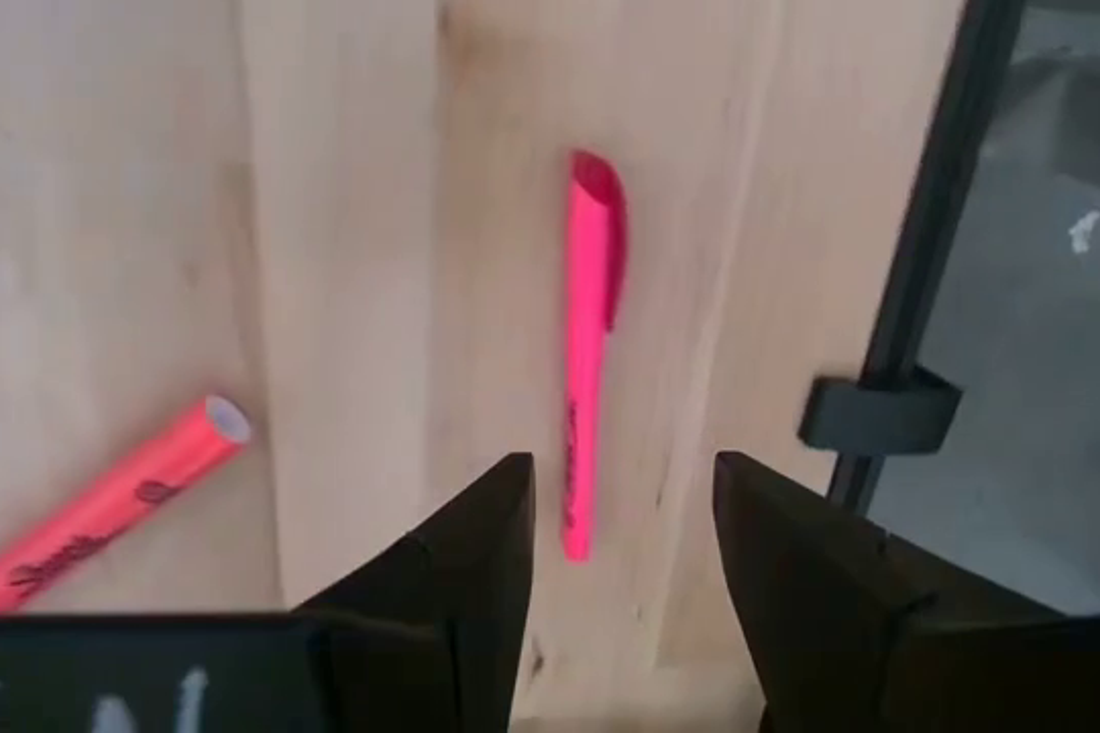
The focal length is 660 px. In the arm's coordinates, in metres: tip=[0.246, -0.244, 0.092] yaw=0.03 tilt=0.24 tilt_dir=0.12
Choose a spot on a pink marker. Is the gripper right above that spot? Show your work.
Pink marker: pixel (591, 347)
Going straight down, the gripper lands at: (525, 331)
Offset right in the picture ≈ 0.019 m
Offset up in the picture ≈ -0.005 m
Picture right, in the arm's axes = (cos(yaw), sin(yaw)) = (cos(0.03), sin(0.03)) = (1.000, 0.030)
Picture up, in the arm's axes = (-sin(yaw), cos(yaw)) = (-0.030, 1.000)
Move = offset right * picture right + offset up * picture up = 0.019 * (1.000, 0.030) + (-0.005) * (-0.030, 1.000) = (0.019, -0.004) m
New position = tip + move = (0.246, -0.244) + (0.019, -0.004) = (0.265, -0.248) m
Length of the move = sqrt(0.019^2 + (-0.004)^2) = 0.019 m
Lined up (within 0.02 m)? 0.019 < 0.02, so yes
